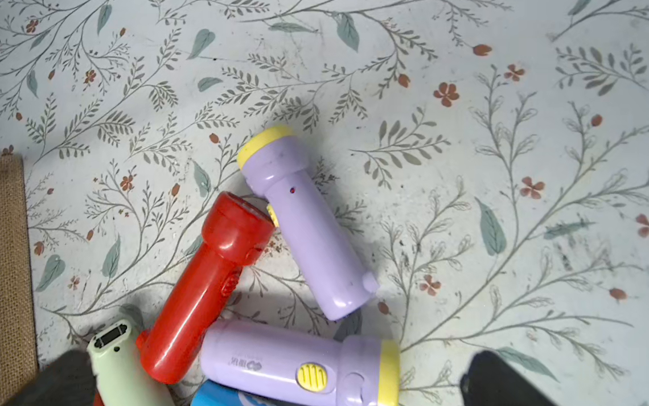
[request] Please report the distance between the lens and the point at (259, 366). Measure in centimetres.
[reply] 23.8 centimetres.
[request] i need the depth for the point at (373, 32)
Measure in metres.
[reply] 0.298 metres.
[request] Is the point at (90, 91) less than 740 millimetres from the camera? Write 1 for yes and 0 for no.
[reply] 1
